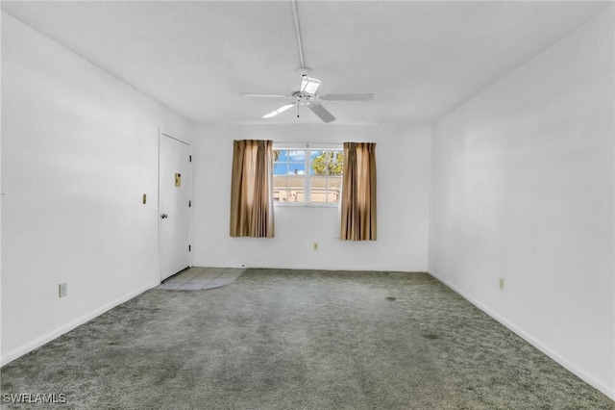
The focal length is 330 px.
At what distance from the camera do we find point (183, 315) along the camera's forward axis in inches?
129

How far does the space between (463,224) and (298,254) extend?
2559 millimetres

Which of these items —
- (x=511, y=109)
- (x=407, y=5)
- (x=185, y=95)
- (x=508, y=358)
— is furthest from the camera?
(x=185, y=95)

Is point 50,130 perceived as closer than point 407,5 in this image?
No

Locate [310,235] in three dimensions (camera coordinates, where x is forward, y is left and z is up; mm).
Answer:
(5465, -55, -496)

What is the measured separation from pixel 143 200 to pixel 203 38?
7.24 ft

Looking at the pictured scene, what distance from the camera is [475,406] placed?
1.87 m

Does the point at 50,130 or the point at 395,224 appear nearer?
the point at 50,130

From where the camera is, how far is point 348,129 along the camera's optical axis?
5.40 meters

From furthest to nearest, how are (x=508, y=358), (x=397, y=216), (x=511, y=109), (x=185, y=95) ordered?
(x=397, y=216) → (x=185, y=95) → (x=511, y=109) → (x=508, y=358)

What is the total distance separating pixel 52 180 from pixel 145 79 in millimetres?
1389

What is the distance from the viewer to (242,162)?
17.6ft

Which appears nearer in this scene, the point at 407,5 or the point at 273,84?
the point at 407,5

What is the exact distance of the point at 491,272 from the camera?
3377mm

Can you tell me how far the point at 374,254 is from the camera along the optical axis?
5422 mm

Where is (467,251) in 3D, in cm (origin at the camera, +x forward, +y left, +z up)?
(394, -189, -55)

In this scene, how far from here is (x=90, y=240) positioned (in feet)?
10.1

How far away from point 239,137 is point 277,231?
5.45ft

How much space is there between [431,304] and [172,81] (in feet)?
12.0

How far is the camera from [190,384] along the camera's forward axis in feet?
6.75

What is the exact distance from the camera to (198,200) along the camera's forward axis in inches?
216

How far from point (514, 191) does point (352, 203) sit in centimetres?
255

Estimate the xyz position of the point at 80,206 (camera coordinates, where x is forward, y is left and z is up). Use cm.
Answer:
(295, 201, -1)
